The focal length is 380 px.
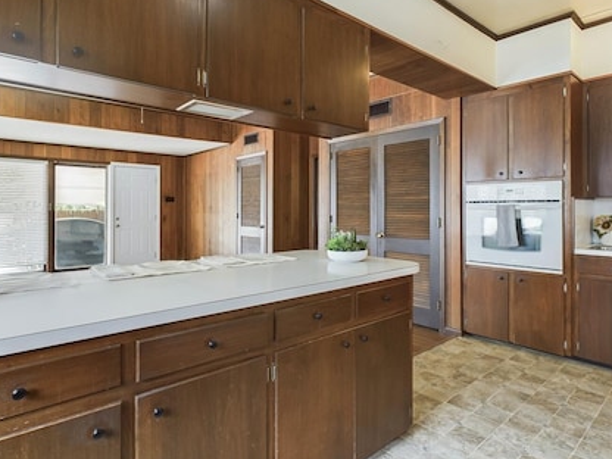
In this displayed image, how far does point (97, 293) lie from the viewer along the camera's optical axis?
1.44m

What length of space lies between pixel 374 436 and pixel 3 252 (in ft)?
19.4

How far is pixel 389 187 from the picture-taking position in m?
4.27

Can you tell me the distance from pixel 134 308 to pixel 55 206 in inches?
228

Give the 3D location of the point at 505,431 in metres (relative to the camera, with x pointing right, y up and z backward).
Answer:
(1.15, -1.15, -2.34)

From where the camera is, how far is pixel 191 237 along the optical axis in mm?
7087

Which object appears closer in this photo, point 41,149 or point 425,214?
point 425,214

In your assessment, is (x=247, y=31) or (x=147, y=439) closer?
(x=147, y=439)

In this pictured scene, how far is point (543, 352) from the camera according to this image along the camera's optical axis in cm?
347

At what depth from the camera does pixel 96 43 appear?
1.36 meters

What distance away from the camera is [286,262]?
7.61 ft

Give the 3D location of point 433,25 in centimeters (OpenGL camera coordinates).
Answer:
(96, 155, -273)

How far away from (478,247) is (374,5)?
2.44 meters

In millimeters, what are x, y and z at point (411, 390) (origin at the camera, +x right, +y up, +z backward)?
(595, -892, -2259)

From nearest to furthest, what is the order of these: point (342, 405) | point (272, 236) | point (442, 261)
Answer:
point (342, 405)
point (442, 261)
point (272, 236)

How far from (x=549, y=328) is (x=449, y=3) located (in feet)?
9.32

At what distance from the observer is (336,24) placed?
6.90 feet

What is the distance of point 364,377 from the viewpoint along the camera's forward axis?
77.4 inches

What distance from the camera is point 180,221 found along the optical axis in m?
7.26

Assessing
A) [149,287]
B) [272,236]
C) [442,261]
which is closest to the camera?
[149,287]

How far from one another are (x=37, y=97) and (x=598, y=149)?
562cm

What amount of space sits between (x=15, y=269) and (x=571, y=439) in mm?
6737

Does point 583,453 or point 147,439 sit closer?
point 147,439
